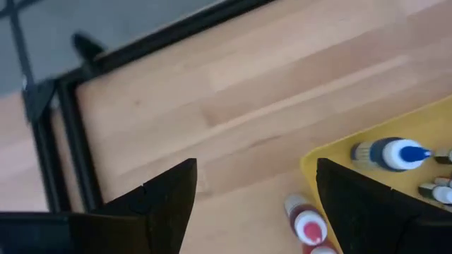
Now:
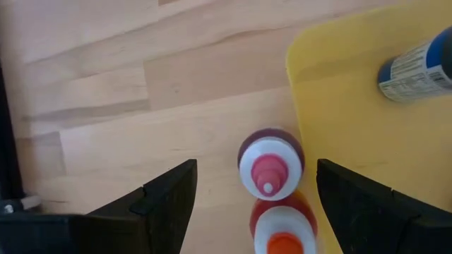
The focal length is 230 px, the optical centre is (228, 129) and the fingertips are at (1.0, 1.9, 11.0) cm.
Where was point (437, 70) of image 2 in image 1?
[374, 161]
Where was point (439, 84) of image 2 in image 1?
[377, 166]
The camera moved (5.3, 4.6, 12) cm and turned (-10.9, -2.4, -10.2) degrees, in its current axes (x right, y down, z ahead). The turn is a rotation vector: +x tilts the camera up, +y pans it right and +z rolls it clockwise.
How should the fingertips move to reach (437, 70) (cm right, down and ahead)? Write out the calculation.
In image 1: (374, 161)
Lens distortion: small
With the camera's turn undone = (374, 161) rotated by (10.9, 2.4, 10.2) degrees = (381, 144)
Shift in y = 144 − 70 = 74 px
Pixels from centre = 144 − 129 = 15 px
Depth = (focal length × move down − pixels from centre × move ahead) / shift = (230 × 4.6 − 15 × 12) / 74 = (1058 − 180) / 74 = 878 / 74 = 11.9 cm
Right of the camera ≈ 11.0 cm
Down from the camera ≈ -3.1 cm
From the fingertips = (right, down, depth) − fingertips = (11.0, -3.1, 11.9) − (1.0, 1.9, 11.0) = (10.0, -5.0, 0.9) cm
Would closing now pinch that exact spot? no
